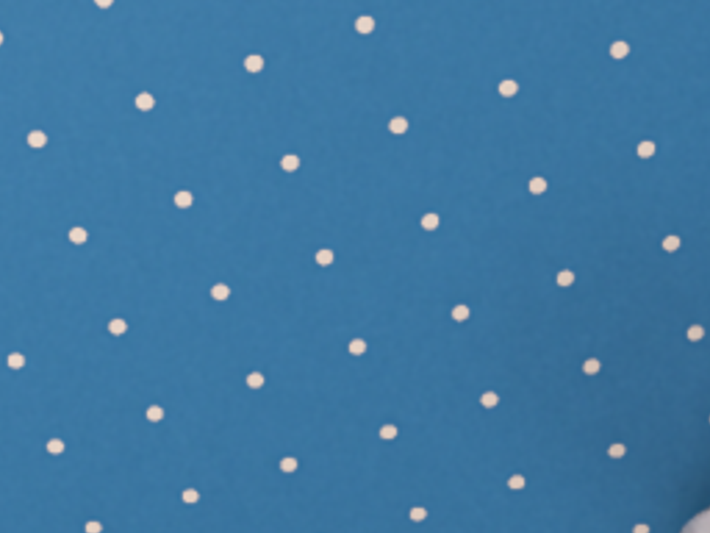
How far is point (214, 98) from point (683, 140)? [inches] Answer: 3.8 inches
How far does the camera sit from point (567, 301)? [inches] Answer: 16.3 inches
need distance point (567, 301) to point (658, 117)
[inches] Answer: 1.7 inches
